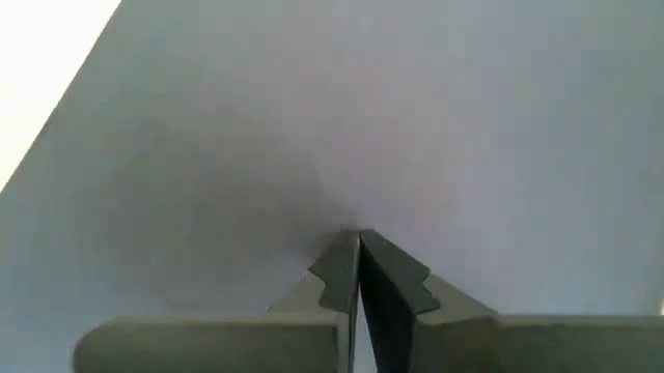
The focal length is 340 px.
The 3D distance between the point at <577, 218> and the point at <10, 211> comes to 170 mm.
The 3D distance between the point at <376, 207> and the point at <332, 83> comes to 39 mm.
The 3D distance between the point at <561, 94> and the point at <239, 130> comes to 104 mm.
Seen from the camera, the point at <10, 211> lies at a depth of 87 mm.
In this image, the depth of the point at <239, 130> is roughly 97 mm.
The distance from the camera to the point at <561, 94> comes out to 109 mm.
